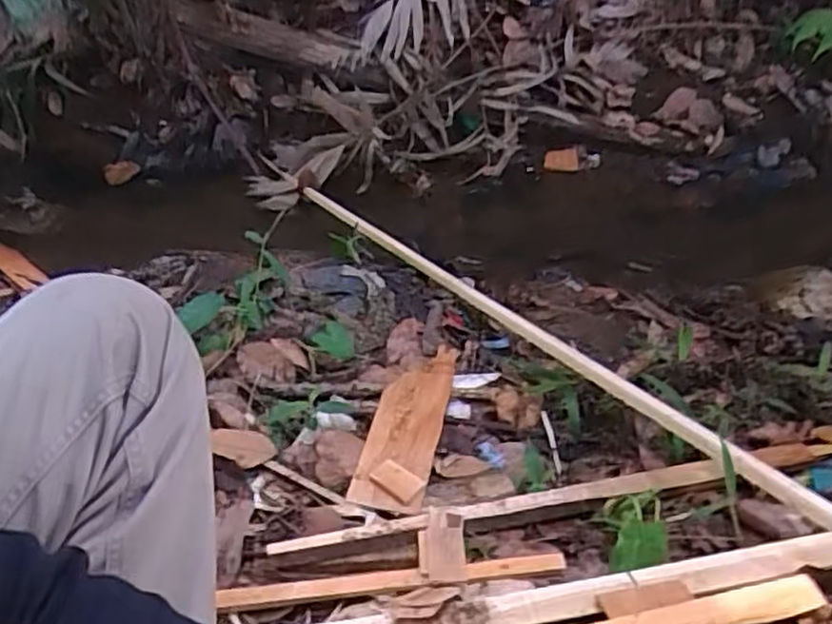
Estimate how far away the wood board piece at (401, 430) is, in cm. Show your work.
Opposite edges: (443, 345), (394, 513)
Actual size ≈ 26.9 cm
Apparent size = √((443 - 394)² + (513 - 345)²) = 175 px
Focal length ≈ 740 px
Distance = focal length · actual size / apparent size = 740 · 26.9 / 175 = 113.7 cm
